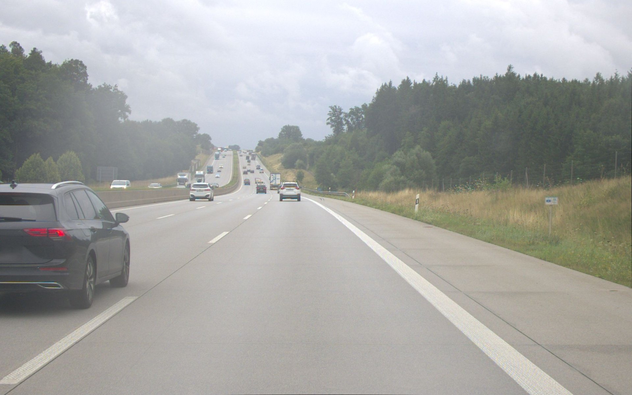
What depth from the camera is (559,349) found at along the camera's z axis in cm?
1017

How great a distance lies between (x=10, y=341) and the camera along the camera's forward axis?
34.8 feet

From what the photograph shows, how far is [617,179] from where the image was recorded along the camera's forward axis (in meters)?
42.5

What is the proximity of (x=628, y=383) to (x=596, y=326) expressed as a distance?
3521 millimetres

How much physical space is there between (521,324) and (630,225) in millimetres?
20568

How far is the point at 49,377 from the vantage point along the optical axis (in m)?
8.63

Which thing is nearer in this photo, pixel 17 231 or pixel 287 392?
pixel 287 392

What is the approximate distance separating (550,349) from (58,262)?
477cm

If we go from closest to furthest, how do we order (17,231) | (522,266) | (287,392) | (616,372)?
(287,392)
(616,372)
(17,231)
(522,266)

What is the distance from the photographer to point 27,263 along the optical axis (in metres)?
10.2

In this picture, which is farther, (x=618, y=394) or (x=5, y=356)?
(x=5, y=356)

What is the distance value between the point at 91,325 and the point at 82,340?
1.29m

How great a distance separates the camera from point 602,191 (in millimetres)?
40317

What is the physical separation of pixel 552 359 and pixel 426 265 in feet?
34.2

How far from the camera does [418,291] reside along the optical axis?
15.5m

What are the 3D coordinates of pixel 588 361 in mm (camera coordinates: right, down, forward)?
(2340, 1421, 9610)

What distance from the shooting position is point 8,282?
1005 centimetres

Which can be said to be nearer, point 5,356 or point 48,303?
point 5,356

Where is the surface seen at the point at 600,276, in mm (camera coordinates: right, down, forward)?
(4643, 1337, 18260)

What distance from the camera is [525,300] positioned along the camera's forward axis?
568 inches

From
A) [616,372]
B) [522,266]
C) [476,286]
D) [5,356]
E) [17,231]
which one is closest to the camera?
[616,372]

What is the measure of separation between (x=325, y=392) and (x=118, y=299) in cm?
663

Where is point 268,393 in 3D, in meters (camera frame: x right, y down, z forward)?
(-0.33, 1.42, 8.09)
